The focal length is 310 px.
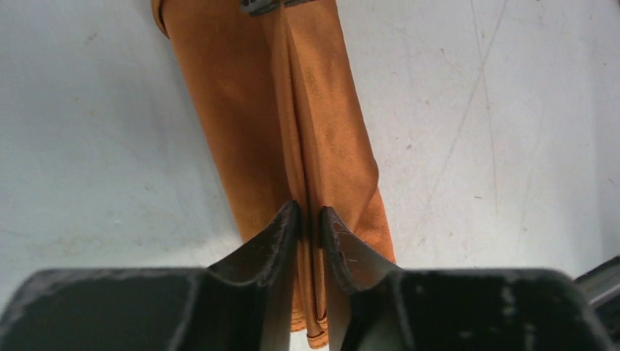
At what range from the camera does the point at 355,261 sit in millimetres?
82

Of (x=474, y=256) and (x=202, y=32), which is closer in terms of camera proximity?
(x=202, y=32)

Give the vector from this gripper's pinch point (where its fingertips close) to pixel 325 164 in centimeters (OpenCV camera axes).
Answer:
(0.9, -2.4, 1.7)

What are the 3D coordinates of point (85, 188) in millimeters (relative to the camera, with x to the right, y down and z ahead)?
(-109, 5, 150)

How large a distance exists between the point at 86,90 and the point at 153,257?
0.09m

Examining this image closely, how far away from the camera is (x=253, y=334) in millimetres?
56

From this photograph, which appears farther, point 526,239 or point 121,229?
point 526,239

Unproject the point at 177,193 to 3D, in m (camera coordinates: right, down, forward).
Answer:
(-0.071, 0.009, 0.165)

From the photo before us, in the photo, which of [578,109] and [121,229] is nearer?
[121,229]

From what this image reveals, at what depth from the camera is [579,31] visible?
26.0cm

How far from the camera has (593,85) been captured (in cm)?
27.3

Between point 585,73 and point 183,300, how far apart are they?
35.7cm

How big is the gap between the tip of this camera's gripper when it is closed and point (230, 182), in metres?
0.04

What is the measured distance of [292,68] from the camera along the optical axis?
0.15m

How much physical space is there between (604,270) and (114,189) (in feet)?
1.41

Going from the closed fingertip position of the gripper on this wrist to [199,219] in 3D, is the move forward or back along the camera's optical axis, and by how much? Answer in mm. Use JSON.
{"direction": "forward", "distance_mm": 21}

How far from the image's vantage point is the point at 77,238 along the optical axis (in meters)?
0.15

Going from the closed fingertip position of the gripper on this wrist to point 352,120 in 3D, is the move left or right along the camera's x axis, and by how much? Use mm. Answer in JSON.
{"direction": "right", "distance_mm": 25}

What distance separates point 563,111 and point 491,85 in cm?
8.6

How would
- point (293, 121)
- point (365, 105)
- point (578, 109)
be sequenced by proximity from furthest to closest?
point (578, 109) > point (365, 105) > point (293, 121)

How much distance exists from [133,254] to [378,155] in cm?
15.2

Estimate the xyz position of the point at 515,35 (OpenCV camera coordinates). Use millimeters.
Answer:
(155, -107, 236)

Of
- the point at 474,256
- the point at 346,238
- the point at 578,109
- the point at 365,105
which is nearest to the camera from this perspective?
the point at 346,238

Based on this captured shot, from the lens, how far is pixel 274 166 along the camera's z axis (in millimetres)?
165

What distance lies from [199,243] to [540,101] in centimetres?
27.8

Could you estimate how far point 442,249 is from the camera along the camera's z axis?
0.23 metres

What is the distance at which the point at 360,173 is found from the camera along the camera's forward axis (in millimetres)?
176
